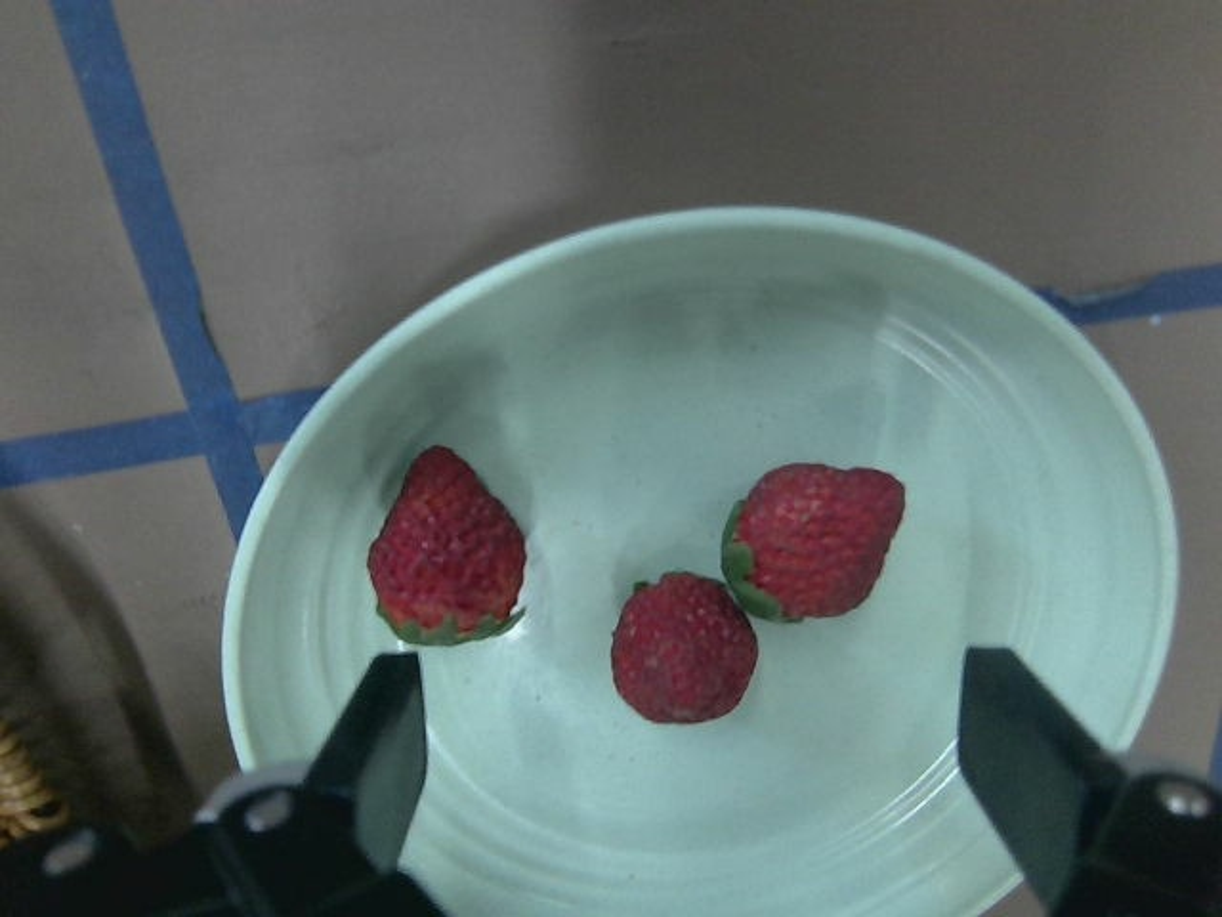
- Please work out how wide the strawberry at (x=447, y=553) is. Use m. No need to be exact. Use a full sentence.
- The strawberry at (x=447, y=553) is roughly 0.03 m across.
